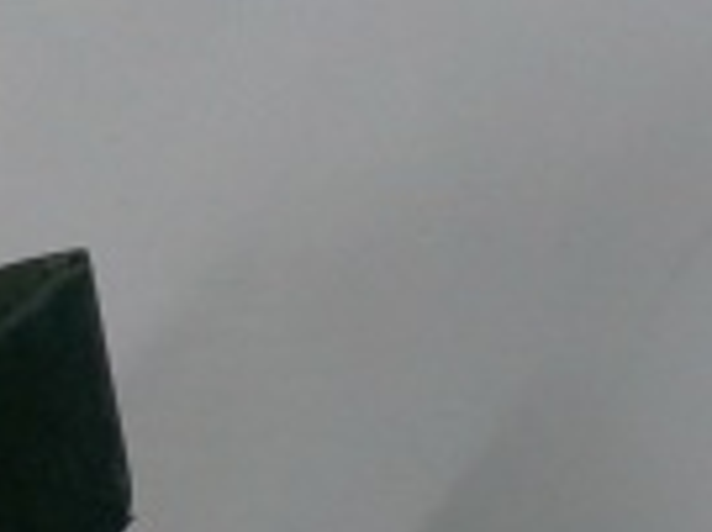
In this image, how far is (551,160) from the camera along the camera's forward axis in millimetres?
147

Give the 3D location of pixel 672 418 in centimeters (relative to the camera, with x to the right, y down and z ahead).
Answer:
(3.5, 1.7, 12.4)

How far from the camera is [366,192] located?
0.15 m

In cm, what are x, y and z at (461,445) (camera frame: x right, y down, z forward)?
(1.2, 2.1, 13.1)

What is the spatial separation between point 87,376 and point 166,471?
4.6 cm

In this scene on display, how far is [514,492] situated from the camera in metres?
0.13

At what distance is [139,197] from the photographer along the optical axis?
0.17 m

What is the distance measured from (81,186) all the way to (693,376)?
91 millimetres

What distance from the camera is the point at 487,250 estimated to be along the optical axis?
0.469ft

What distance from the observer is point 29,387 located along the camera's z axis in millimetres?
91

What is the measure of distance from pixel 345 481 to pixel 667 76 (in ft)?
0.22

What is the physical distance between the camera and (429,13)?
166mm

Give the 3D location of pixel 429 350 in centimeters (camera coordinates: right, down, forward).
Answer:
(0.9, 1.0, 13.8)

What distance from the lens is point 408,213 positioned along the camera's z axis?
5.89 inches

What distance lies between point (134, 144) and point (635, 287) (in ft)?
0.25

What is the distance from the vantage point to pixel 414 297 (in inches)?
5.62
